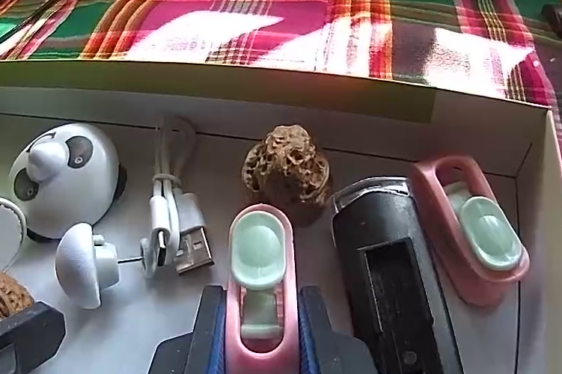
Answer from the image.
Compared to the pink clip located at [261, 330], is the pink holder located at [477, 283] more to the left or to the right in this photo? right
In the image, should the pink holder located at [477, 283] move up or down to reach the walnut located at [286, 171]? up
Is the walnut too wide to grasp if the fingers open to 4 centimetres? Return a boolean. false
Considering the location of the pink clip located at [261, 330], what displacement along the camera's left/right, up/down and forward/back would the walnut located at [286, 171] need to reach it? 0.7 centimetres left / 3.8 centimetres down / 1.9 centimetres back
